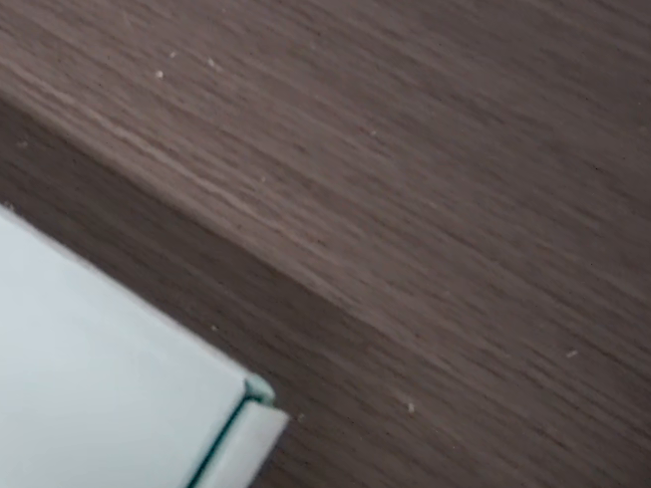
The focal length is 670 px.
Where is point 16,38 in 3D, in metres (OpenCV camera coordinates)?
(-0.072, -0.047, 0.153)

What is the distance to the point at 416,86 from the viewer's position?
16.2cm

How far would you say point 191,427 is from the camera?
96mm

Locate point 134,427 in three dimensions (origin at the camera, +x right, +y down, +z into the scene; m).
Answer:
(-0.028, 0.025, 0.095)

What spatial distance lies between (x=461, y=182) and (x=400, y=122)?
0.017 metres

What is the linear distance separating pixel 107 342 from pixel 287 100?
0.252 feet

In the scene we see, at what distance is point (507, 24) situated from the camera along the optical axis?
0.169m

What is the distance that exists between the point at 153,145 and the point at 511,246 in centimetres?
7.7

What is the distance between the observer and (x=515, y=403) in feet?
0.480

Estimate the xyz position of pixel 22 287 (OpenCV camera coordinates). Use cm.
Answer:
(-4.7, 0.6, 9.8)

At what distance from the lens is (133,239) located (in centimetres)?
14.3

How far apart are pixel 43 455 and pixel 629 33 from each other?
14.4cm

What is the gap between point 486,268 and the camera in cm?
15.3

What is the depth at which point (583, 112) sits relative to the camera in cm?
16.6

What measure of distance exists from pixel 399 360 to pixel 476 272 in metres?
0.023

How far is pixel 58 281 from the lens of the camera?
0.099 m

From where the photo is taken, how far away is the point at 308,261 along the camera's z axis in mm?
148
